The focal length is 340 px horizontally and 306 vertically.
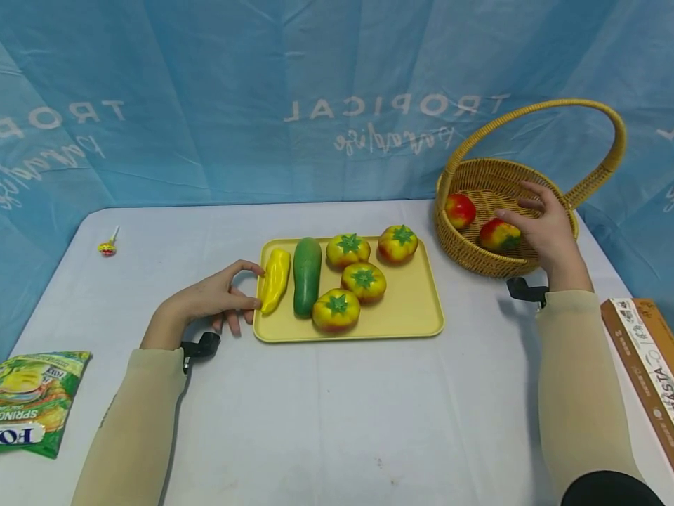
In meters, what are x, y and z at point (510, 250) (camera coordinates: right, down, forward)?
(0.310, -0.006, 0.615)

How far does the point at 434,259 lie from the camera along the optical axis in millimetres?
624

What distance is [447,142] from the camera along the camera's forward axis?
619 millimetres

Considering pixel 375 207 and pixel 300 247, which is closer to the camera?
pixel 300 247

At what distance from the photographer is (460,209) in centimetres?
62.5

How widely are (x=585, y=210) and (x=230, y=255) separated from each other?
28.16 inches

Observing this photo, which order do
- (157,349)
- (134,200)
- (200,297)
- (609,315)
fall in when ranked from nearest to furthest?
(157,349) → (200,297) → (609,315) → (134,200)

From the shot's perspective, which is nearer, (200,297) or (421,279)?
(200,297)

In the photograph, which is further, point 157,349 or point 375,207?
point 375,207

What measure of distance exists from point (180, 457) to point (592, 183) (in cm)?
75.1

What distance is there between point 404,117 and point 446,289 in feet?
1.100

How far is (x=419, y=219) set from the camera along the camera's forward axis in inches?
26.89

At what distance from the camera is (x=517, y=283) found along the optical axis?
1.717 ft

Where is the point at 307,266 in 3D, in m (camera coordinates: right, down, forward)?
(-0.050, 0.025, 0.565)

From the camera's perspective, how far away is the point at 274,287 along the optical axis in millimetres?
555

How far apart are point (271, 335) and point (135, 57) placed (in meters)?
0.485

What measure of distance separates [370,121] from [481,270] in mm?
344

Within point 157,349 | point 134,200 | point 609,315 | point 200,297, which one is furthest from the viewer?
point 134,200

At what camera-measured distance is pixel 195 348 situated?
486mm

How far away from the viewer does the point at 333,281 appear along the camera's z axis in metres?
0.606

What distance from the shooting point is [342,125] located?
58.5 centimetres

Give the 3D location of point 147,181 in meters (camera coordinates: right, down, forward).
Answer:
(-0.370, -0.154, 0.655)

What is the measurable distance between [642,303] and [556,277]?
196 millimetres
